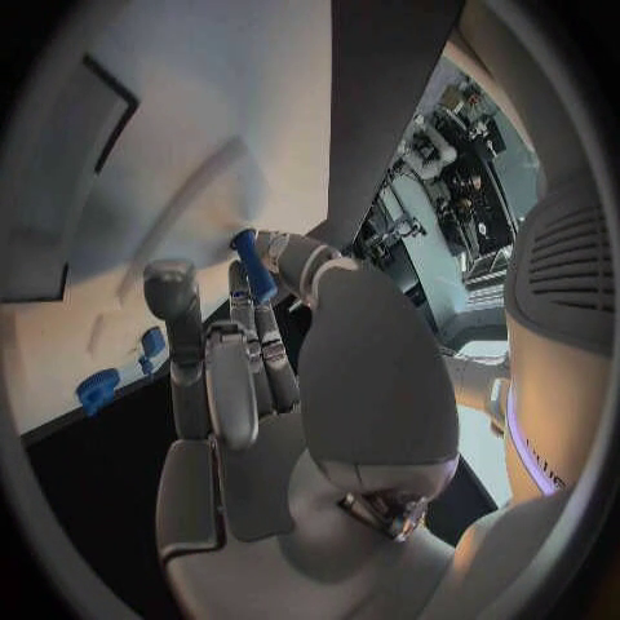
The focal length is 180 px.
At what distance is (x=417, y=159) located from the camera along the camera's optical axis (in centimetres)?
153.0

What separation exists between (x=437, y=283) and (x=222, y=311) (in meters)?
3.21

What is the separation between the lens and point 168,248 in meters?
0.08

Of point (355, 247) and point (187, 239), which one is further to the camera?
point (355, 247)

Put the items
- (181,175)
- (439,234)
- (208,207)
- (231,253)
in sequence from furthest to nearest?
(439,234)
(231,253)
(208,207)
(181,175)

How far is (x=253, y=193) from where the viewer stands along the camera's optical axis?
0.10 m

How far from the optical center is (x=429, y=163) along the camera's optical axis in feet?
4.83

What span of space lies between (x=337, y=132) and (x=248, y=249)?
0.09m

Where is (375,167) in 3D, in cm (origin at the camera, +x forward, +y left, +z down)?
(16.9, -8.0, -13.2)

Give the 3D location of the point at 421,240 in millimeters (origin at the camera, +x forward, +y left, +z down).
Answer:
(2330, -1827, -857)

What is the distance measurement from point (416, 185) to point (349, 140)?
115.13 inches

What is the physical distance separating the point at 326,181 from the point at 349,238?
327 mm

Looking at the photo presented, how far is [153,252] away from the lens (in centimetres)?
6.9

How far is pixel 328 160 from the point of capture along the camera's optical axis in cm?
11.5

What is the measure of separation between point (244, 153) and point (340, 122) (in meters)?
0.06

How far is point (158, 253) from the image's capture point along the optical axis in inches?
2.85

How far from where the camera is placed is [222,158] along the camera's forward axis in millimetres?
62

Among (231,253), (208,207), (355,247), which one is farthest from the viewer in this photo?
(355,247)

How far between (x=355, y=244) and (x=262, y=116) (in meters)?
0.53

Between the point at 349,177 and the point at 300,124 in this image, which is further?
the point at 349,177

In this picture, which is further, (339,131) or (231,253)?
(231,253)

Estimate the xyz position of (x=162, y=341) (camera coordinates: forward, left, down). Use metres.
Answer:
(0.131, 0.137, 0.025)

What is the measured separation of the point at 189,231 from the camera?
0.260 feet
